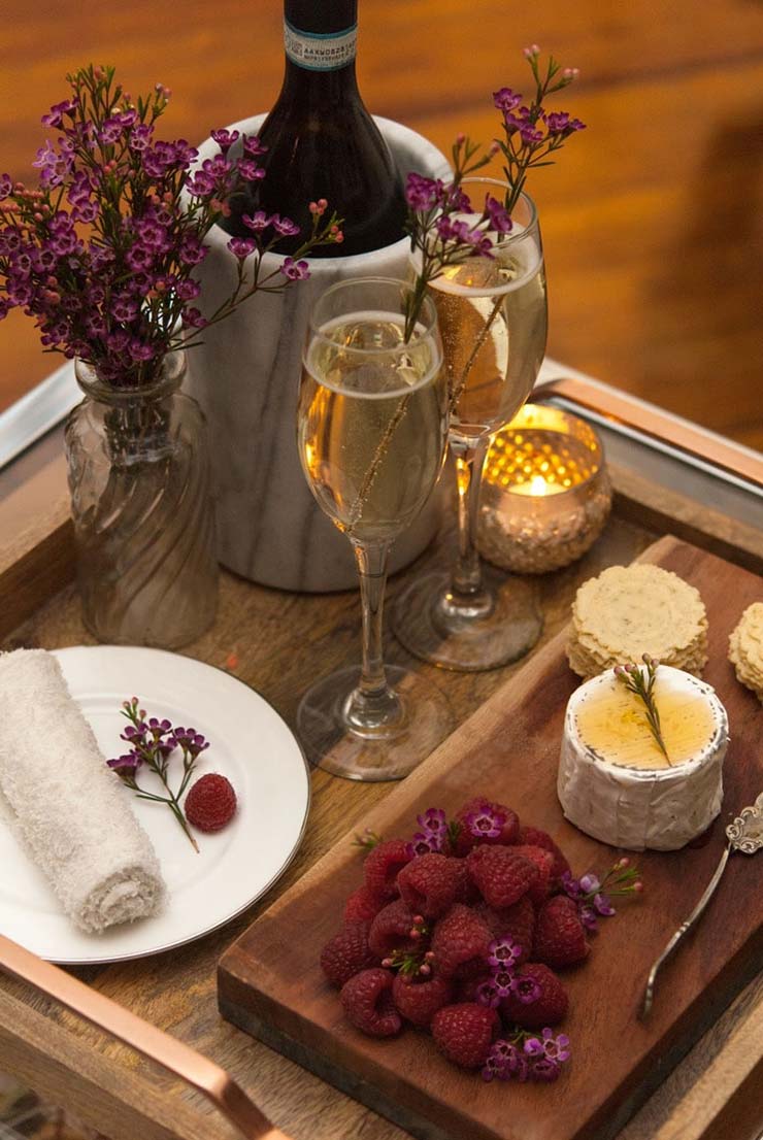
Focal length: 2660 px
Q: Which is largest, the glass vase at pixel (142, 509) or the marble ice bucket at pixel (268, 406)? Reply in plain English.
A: The marble ice bucket.
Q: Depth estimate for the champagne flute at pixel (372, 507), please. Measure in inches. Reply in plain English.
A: The camera is 40.0 inches from the champagne flute at pixel (372, 507).
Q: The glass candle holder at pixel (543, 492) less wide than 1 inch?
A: no
